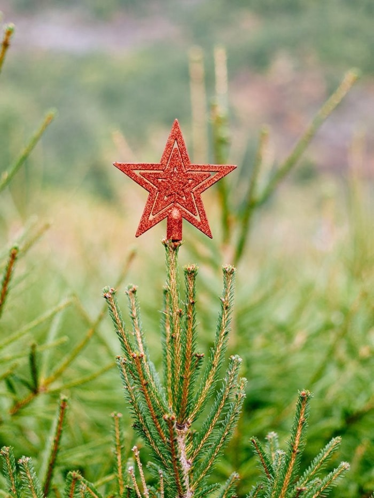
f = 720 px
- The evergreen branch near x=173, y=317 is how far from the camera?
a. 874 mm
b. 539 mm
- a
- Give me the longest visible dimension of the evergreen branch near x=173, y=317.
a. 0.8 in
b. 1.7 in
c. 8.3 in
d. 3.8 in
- c
